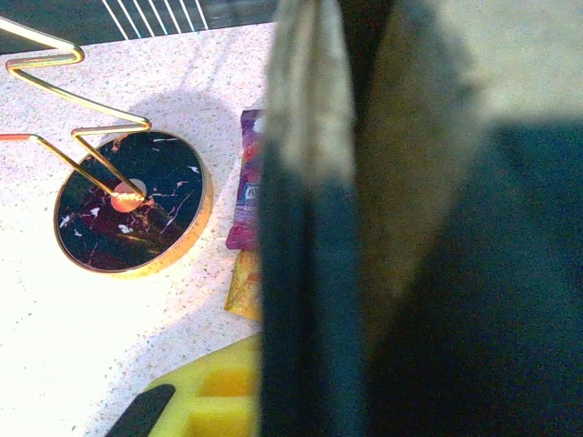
(1) Next, the distance between the point at (x=166, y=203) and the point at (x=24, y=222).
A. 8 centimetres
B. 4 centimetres
C. 17 centimetres
Solution: C. 17 centimetres
(2) distance camera the point at (x=240, y=323)
A. 54 centimetres
B. 30 centimetres
C. 17 centimetres
D. 97 centimetres
Solution: B. 30 centimetres
(3) The point at (x=24, y=222) or the point at (x=204, y=58): which one is farther away from the camera?
A. the point at (x=24, y=222)
B. the point at (x=204, y=58)
Solution: B. the point at (x=204, y=58)
